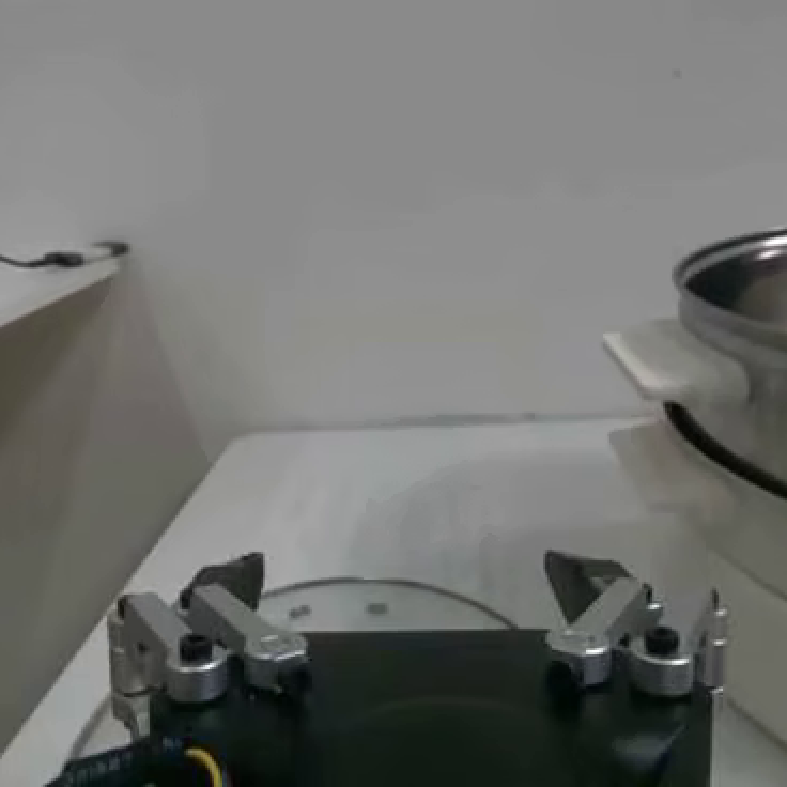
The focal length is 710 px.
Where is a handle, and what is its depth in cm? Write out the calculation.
Position in the image: (674, 371)
Opposite edges: (614, 361), (732, 361)
Apparent size = 732 − 614 = 118 px
Physical size ≈ 5.3 cm
Distance from the camera = focal length × physical size / apparent size = 710 × 5.3 / 118 = 31.9 cm
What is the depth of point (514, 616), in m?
0.468
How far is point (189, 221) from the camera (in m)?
0.721
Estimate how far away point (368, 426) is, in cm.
77.2
